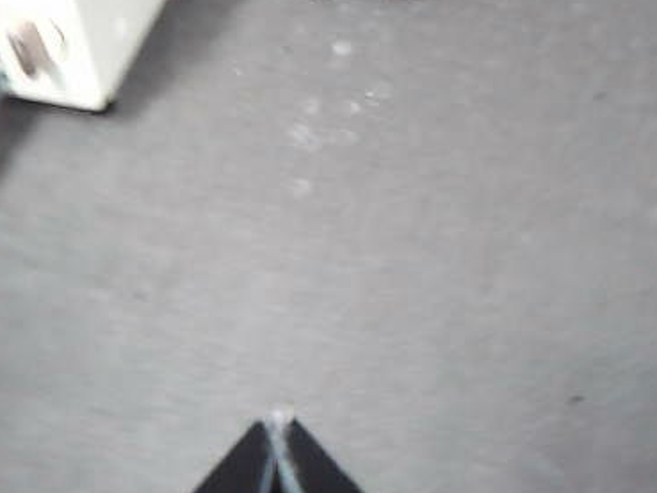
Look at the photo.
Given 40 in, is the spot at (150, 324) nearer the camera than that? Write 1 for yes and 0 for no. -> 1
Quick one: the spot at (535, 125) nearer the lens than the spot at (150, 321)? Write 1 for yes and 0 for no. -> 0
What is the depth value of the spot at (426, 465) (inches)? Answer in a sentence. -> From the lens, the spot at (426, 465) is about 16 in away.
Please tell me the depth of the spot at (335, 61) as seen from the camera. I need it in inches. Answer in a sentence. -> The spot at (335, 61) sits 24 in from the camera.
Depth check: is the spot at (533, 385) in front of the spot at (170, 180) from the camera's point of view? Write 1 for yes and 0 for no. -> 1
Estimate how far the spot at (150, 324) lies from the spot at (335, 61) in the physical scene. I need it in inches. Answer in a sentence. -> The vector from the spot at (335, 61) to the spot at (150, 324) has a length of 10 in.
